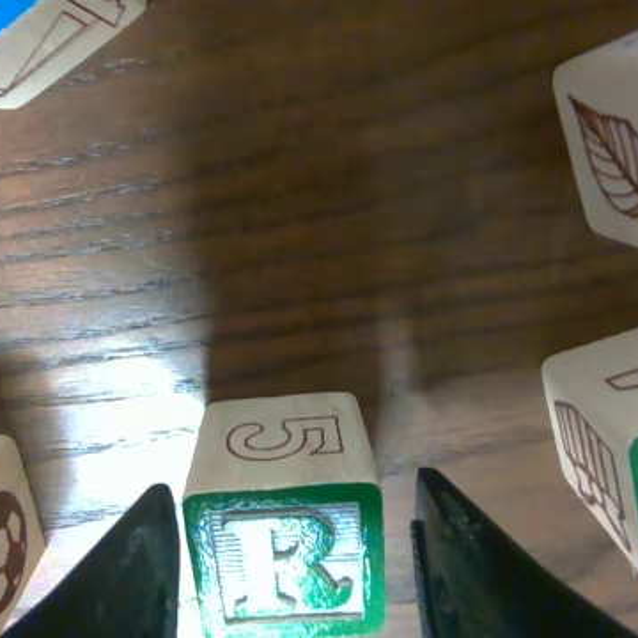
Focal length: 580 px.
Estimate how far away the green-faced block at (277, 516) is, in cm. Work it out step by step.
Physical span ≈ 2.9 cm
Edge pixels: (187, 520), (382, 512)
Span in the image = √((382 − 187)² + (520 − 512)²) = 195 px
Distance from the camera = focal length × physical span / span in the image = 580 × 2.9 / 195 = 8.6 cm
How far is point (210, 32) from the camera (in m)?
0.093
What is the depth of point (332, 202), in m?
0.102
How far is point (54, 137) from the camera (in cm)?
9.8
